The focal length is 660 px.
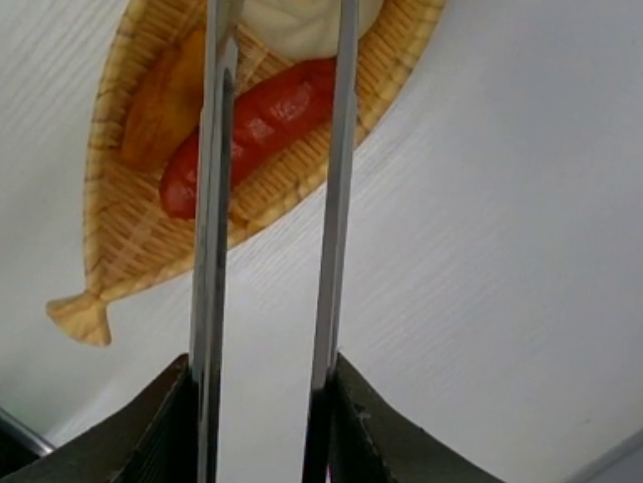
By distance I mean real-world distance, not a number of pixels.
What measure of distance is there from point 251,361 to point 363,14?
18.4 cm

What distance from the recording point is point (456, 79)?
298mm

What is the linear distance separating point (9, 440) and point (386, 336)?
0.225m

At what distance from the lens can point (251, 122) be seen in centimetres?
26.9

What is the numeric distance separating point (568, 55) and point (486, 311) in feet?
0.416

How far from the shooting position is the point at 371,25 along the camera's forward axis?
0.271 meters

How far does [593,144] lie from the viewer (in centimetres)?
31.1

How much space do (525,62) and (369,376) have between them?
17.3 centimetres

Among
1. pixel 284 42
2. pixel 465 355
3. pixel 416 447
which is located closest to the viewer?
pixel 416 447

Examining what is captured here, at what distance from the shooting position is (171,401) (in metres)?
0.107

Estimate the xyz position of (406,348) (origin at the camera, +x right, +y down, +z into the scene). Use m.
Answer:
(0.045, 0.057, 0.348)

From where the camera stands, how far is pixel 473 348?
0.349m

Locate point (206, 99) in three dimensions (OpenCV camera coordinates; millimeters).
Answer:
(-47, -57, 265)

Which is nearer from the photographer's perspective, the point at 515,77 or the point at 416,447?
the point at 416,447

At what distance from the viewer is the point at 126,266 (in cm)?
29.1

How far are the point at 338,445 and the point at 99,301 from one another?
0.650 feet

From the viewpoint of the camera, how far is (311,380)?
321 millimetres

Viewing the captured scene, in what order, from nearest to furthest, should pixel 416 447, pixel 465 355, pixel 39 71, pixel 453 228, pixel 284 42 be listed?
pixel 416 447 < pixel 284 42 < pixel 39 71 < pixel 453 228 < pixel 465 355

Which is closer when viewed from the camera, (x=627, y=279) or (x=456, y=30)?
(x=456, y=30)

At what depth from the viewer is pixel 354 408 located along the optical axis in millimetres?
107

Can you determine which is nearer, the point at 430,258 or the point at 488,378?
the point at 430,258

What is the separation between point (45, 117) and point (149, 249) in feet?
0.258

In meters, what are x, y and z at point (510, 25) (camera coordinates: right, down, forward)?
(0.080, -0.092, 0.291)
